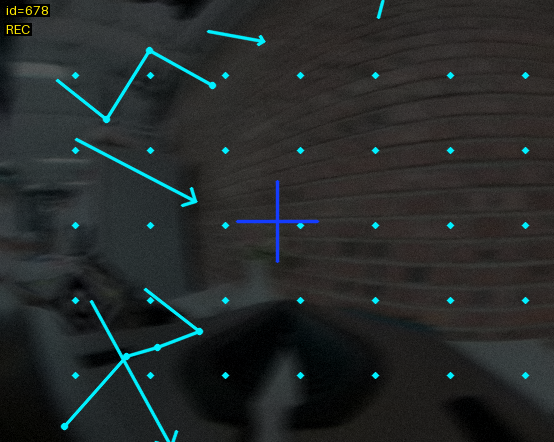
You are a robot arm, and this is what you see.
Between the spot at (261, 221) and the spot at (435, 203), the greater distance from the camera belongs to the spot at (261, 221).
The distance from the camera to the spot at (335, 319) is 8.0 cm.
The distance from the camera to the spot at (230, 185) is 82.0 cm.
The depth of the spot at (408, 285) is 36.8 cm.
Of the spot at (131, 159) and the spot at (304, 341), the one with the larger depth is the spot at (131, 159).
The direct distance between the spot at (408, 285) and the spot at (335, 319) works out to 44.6 cm.
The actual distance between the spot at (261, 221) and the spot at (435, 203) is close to 58.6 cm.
